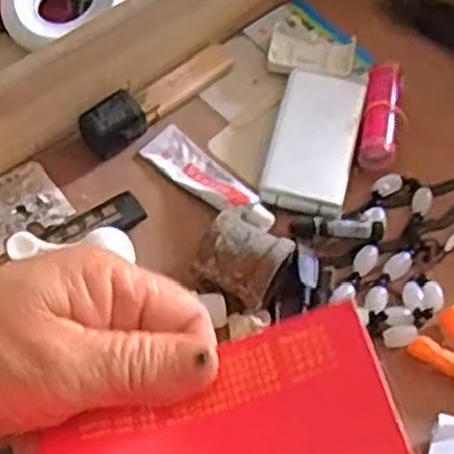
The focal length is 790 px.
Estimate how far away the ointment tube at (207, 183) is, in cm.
49.7
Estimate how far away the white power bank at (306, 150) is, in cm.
50.5
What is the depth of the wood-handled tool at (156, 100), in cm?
52.1
